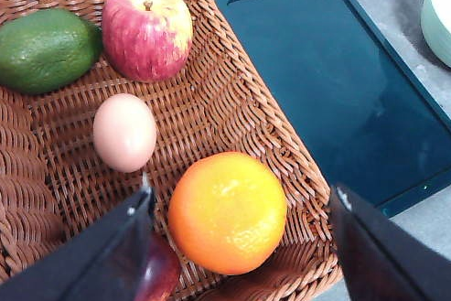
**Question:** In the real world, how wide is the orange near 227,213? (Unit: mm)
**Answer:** Around 75 millimetres, I'd say.

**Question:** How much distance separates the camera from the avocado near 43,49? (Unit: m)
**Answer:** The camera is 0.295 metres from the avocado near 43,49.

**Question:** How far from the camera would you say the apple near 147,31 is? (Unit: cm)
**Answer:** Maybe 30.2 centimetres.

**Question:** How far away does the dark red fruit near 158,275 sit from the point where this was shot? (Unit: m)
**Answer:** Looks like 0.231 metres.

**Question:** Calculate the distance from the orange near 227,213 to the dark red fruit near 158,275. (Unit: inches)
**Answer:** I'd say 2.0 inches.

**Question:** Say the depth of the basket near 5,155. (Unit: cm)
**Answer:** It's 26.4 centimetres away.

